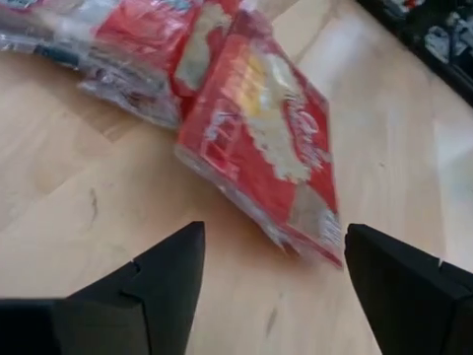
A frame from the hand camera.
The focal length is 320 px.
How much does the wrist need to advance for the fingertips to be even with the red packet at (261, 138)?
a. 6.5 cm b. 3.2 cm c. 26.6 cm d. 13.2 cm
a
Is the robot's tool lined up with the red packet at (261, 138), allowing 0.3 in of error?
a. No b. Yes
a
